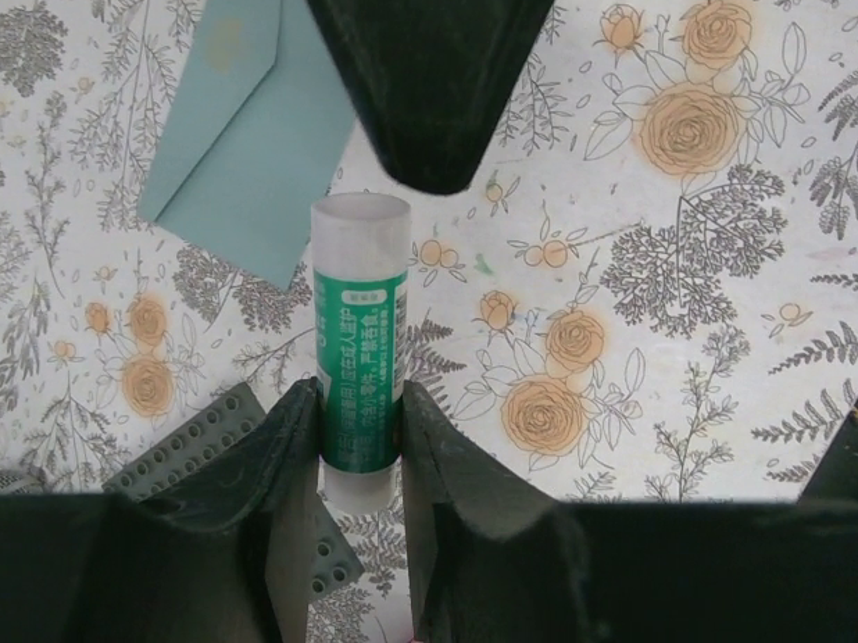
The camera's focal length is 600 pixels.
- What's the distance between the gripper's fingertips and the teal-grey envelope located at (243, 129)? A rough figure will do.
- around 23 cm
